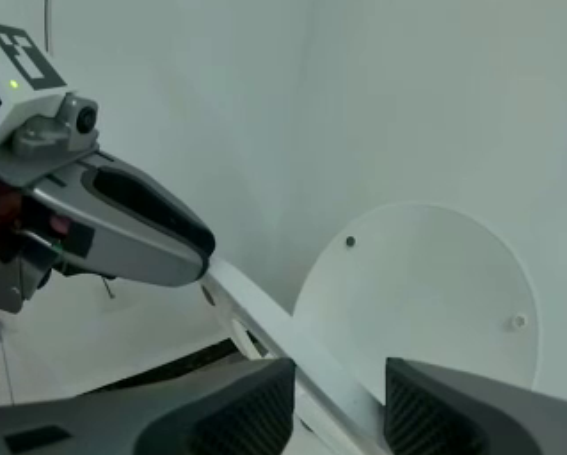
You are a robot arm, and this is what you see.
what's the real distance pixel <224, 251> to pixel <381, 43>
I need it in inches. About 31.5 inches apart.
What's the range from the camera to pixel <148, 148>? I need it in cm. Maybe 68.6 centimeters.
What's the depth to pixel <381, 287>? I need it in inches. That's 14.2 inches.
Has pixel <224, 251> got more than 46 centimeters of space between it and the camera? yes
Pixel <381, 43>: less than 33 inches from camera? yes
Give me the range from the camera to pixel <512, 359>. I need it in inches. Roughly 8.3 inches from the viewpoint.
